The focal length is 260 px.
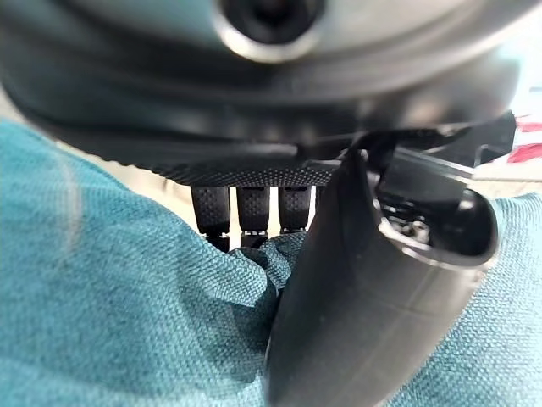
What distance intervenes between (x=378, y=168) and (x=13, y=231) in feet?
0.38

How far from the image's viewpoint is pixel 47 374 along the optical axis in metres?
0.07

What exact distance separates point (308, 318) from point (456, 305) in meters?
0.04

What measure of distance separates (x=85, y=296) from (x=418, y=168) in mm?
107

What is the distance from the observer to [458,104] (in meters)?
0.06

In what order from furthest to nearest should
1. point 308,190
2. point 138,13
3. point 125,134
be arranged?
point 308,190, point 125,134, point 138,13

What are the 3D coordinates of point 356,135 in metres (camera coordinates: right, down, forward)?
(0.018, -0.019, 0.061)

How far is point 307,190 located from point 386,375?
0.09m

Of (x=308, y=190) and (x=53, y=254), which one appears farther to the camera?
(x=308, y=190)

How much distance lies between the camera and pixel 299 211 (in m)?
0.15

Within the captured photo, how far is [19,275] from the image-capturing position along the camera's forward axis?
0.08 meters

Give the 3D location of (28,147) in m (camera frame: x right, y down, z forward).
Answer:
(-0.110, -0.028, 0.110)

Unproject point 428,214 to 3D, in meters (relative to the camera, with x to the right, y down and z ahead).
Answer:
(0.039, 0.000, 0.069)

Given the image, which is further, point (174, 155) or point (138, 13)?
point (174, 155)

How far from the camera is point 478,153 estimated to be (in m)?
0.07

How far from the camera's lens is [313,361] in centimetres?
8.7

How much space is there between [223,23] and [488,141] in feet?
0.22

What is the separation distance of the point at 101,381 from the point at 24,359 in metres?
0.02

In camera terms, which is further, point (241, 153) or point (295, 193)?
point (295, 193)

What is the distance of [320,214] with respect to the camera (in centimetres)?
7.9

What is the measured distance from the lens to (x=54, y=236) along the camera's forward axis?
0.298ft

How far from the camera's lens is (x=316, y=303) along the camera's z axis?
0.265 feet

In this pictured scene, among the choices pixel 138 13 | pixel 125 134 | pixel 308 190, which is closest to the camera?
pixel 138 13
